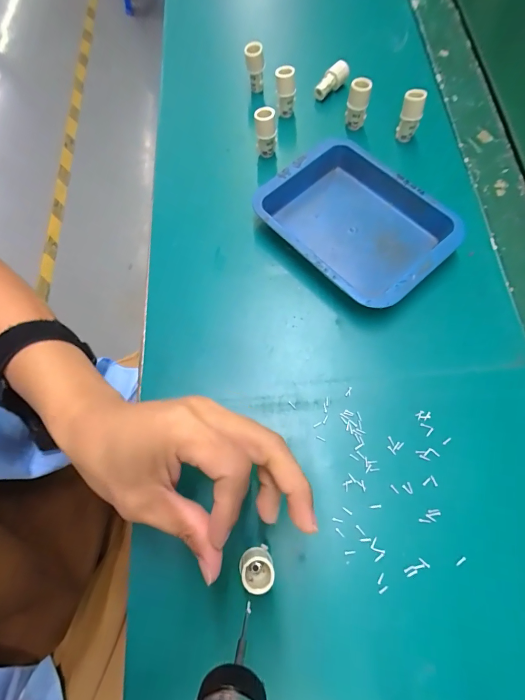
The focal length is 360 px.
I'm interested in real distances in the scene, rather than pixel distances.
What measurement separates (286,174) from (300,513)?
0.28m

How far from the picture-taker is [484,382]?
27.3 centimetres

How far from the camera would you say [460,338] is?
0.28m

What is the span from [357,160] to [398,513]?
0.29m

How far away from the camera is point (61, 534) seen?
12.17 inches

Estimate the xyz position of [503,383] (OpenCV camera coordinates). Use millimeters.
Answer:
(184, 26, 273)

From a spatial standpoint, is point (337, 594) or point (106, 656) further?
point (106, 656)

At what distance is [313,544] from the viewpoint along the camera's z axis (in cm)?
24.2

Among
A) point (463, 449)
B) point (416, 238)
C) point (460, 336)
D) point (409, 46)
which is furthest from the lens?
point (409, 46)

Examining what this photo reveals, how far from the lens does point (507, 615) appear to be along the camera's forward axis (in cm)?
22.5

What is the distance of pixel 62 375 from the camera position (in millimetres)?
233

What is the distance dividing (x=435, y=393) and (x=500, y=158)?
0.25 m

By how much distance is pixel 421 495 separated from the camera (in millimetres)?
250

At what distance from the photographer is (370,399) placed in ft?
0.90

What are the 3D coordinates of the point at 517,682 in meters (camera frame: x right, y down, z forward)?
(0.154, 0.201, 0.215)

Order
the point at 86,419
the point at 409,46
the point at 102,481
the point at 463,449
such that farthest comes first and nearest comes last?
1. the point at 409,46
2. the point at 463,449
3. the point at 86,419
4. the point at 102,481

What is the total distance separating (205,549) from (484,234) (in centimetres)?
33.1

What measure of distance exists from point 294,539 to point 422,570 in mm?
85

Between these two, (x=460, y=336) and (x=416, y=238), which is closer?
(x=460, y=336)

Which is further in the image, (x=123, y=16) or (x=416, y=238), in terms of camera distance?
(x=123, y=16)

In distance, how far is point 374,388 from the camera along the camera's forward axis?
27.8cm

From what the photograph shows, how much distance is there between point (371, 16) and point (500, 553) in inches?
25.70

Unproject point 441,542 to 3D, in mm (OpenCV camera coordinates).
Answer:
(120, 130, 240)
